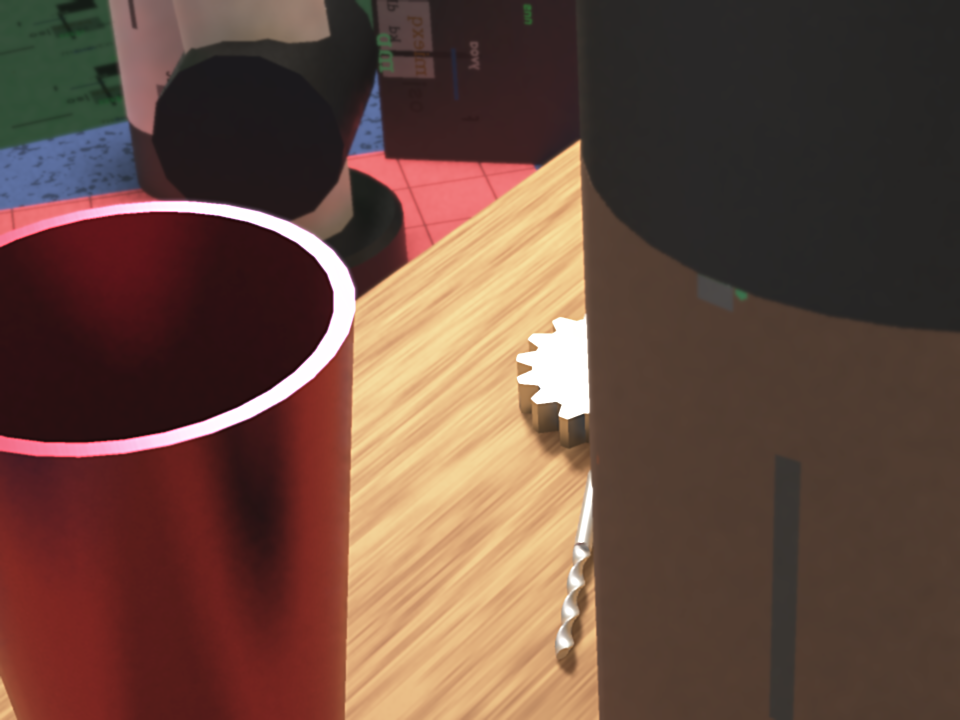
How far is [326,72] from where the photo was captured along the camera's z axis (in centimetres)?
101.8

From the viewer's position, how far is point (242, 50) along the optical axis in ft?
3.281

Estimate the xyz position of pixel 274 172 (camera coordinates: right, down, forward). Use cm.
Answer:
(-9.4, -8.6, 102.7)

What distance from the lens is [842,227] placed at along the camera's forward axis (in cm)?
22.2

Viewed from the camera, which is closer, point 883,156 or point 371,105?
point 883,156

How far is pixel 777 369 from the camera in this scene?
23.5cm

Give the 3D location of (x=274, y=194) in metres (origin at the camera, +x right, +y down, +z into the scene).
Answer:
(-0.095, -0.076, 1.034)

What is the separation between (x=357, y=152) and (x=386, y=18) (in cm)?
8.8

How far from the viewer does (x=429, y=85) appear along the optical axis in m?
1.182

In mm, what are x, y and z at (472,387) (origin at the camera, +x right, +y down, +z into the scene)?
(-2, 6, 497)

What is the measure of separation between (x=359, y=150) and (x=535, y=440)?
2.493 ft

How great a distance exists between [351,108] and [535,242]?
0.498 m

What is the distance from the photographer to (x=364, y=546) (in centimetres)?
45.2

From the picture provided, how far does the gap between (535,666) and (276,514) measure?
104mm

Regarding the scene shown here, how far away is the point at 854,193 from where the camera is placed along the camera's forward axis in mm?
219

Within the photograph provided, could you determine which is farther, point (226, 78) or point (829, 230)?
point (226, 78)

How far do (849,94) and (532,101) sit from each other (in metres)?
0.968

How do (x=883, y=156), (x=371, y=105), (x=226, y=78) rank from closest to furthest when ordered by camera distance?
(x=883, y=156)
(x=226, y=78)
(x=371, y=105)

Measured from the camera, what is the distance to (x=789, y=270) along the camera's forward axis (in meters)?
0.228

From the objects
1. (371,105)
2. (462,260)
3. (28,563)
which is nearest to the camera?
(28,563)

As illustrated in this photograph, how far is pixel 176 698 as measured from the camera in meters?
0.341

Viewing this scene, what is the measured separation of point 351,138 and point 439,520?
60.4 cm

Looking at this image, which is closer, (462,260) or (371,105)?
(462,260)
